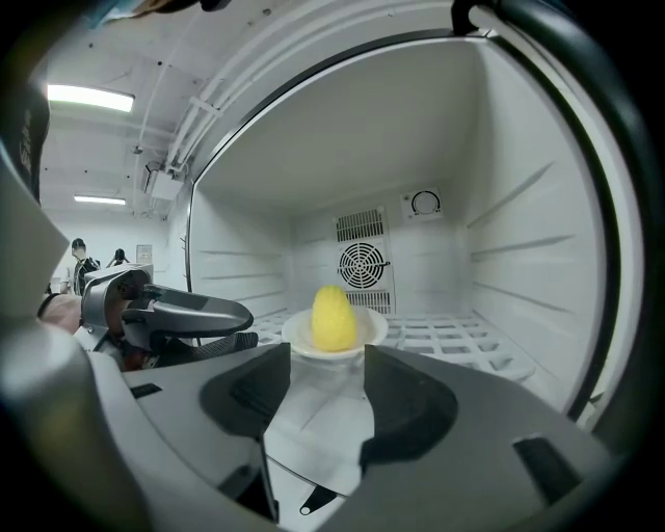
[request] In this picture, how far from the camera is pixel column 428, row 337?
(a) 141 mm (b) 576 mm (c) 70 mm (d) 285 mm
[reply] a
[request] Calculate the distance from pixel column 237, row 206 to pixel column 246, row 192.
[reply] 33 mm
[request] At what distance from the camera does pixel column 471, row 206 appear?
(a) 151 mm (b) 301 mm (c) 1199 mm (d) 600 mm
[reply] a
[request] Give an estimate of the distance between pixel column 441, row 319 and pixel column 428, row 337.
(a) 68 mm (b) 149 mm
[reply] a
[request] Is pixel column 237, row 206 in front of pixel column 248, row 144, as seen from the camera?
(a) Yes (b) No
[reply] b
[request] How far is pixel column 435, row 189 from me, looking through this camera?
(a) 294 mm (b) 208 mm (c) 414 mm
[reply] b
